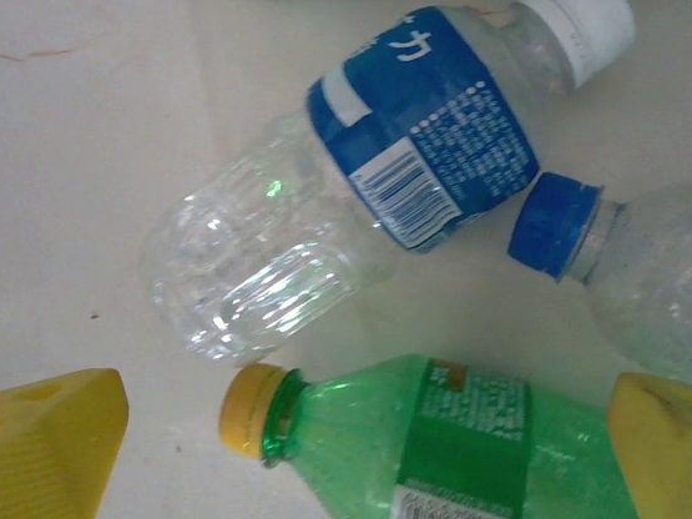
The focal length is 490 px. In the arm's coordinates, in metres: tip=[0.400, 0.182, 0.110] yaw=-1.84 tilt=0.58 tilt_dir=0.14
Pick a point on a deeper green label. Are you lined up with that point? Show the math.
Deeper green label: pixel (466, 447)
Going straight down, the gripper lands at: (427, 323)
Gap right in the picture ≈ 0.017 m
Gap up in the picture ≈ -0.021 m
Picture right, in the arm's axes = (cos(yaw), sin(yaw)) = (cos(-1.84), sin(-1.84)) = (-0.266, -0.964)
Picture up, in the arm's axes = (-sin(yaw), cos(yaw)) = (0.964, -0.266)
Move = gap right · picture right + gap up · picture up = 0.017 · (-0.266, -0.964) + (-0.021) · (0.964, -0.266) = (-0.025, -0.011) m
Target = tip + move = (0.400, 0.182) + (-0.025, -0.011) = (0.375, 0.171) m
Length of the move = √((-0.025)² + (-0.011)²) = 0.027 m
Lined up (within 0.02 m)? 0.027 ≥ 0.02, so no
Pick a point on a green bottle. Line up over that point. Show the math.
Green bottle: pixel (414, 437)
Going straight down, the gripper lands at: (427, 323)
Gap right in the picture ≈ 0.004 m
Gap up in the picture ≈ -0.021 m
Picture right, in the arm's axes = (cos(yaw), sin(yaw)) = (cos(-1.84), sin(-1.84)) = (-0.266, -0.964)
Picture up, in the arm's axes = (-sin(yaw), cos(yaw)) = (0.964, -0.266)
Move = gap right · picture right + gap up · picture up = 0.004 · (-0.266, -0.964) + (-0.021) · (0.964, -0.266) = (-0.021, 0.002) m
Target = tip + move = (0.400, 0.182) + (-0.021, 0.002) = (0.379, 0.184) m
Length of the move = √((-0.021)² + 0.002²) = 0.021 m
Lined up before moving (within 0.02 m)? 0.021 ≥ 0.02, so no
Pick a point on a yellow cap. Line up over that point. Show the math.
Yellow cap: pixel (247, 401)
Going straight down, the gripper lands at: (427, 323)
Gap right in the picture ≈ -0.049 m
Gap up in the picture ≈ -0.020 m
Picture right, in the arm's axes = (cos(yaw), sin(yaw)) = (cos(-1.84), sin(-1.84)) = (-0.266, -0.964)
Picture up, in the arm's axes = (-sin(yaw), cos(yaw)) = (0.964, -0.266)
Move = gap right · picture right + gap up · picture up = -0.049 · (-0.266, -0.964) + (-0.020) · (0.964, -0.266) = (-0.006, 0.053) m
Target = tip + move = (0.400, 0.182) + (-0.006, 0.053) = (0.394, 0.235) m
Length of the move = √((-0.006)² + 0.053²) = 0.053 m
Lined up before moving (within 0.02 m)? 0.053 ≥ 0.02, so no
